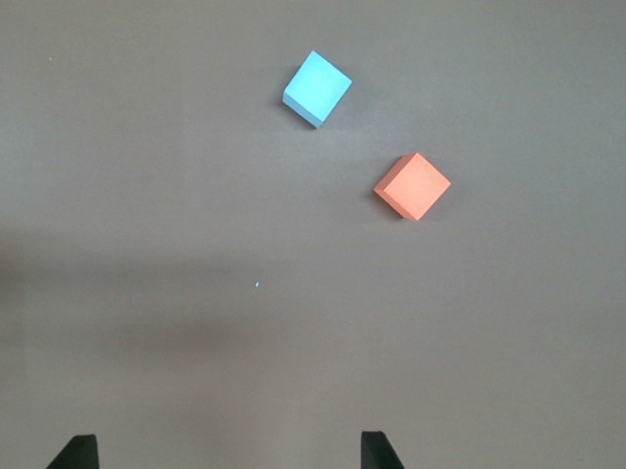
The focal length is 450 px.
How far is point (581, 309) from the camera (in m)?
0.639
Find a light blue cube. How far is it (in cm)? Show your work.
Pixel: (319, 85)
Edge pixels: (298, 112), (332, 66)
Size in pixels = √((332 − 298)² + (112 − 66)²) = 57 px
True size ≈ 6.6 cm
Depth = focal length × true size ÷ size in pixels = 450 × 6.6 ÷ 57 = 52.1 cm
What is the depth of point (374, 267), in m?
0.636
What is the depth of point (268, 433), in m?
0.691
